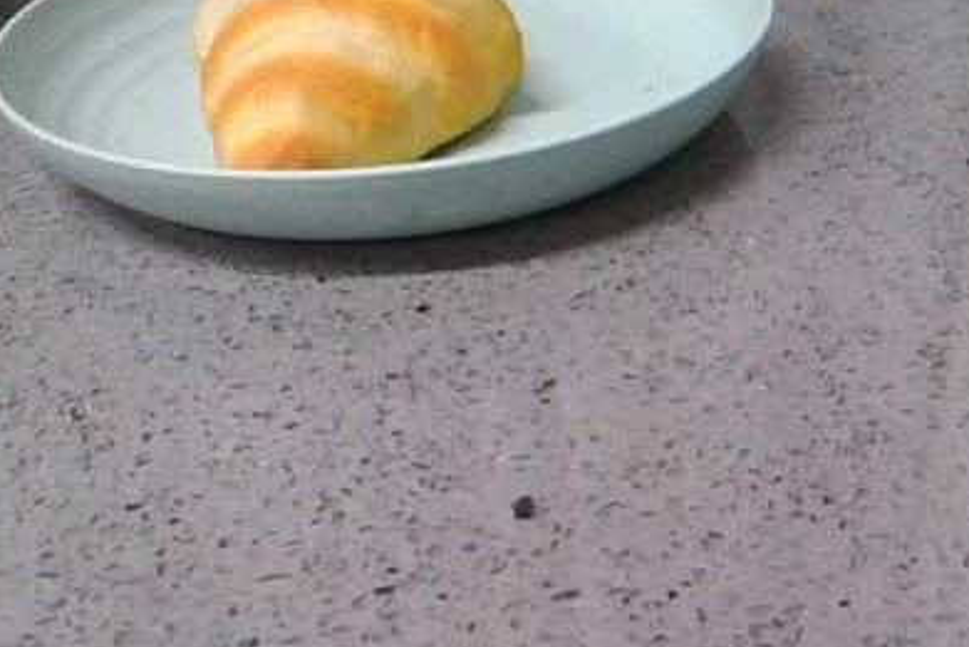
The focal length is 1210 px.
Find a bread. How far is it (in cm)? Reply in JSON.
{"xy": [358, 40], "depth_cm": 28.5}
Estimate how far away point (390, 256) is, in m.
0.276
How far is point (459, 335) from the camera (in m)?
0.249
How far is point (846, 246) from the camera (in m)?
0.273
